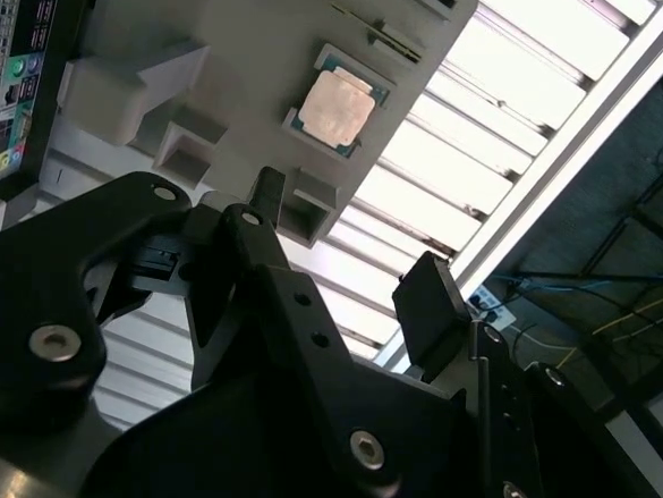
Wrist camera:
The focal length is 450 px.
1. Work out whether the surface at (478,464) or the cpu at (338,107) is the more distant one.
the cpu at (338,107)
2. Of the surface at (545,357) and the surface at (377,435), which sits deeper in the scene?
the surface at (545,357)
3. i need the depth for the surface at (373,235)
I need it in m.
0.380 m
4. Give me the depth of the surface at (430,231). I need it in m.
0.378 m
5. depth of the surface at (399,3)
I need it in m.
0.289 m
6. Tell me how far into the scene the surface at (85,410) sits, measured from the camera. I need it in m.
0.061 m
